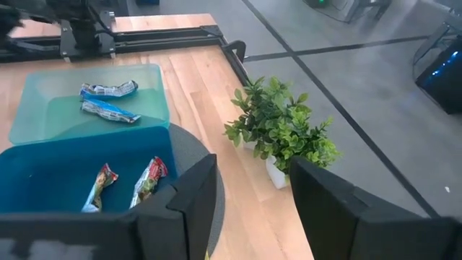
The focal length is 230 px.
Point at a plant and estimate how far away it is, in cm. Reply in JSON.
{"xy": [281, 133], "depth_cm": 39.2}
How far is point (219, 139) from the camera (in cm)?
52.0
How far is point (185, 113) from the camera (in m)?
0.549
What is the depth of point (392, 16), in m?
3.412
